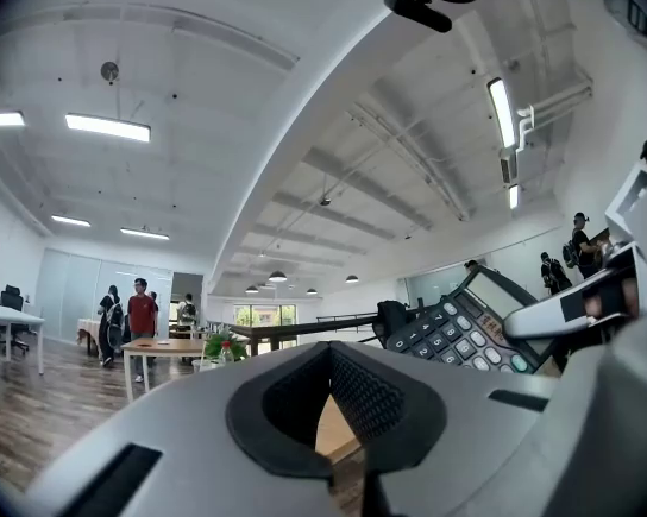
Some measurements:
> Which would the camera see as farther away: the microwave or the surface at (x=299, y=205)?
I'd need a view that shows the microwave, and this one doesn't.
> Locate the calculator with one point.
(x=460, y=329)
> How far is it from the surface at (x=198, y=166) over to the surface at (x=441, y=317), in m? Round it.
roughly 4.2 m
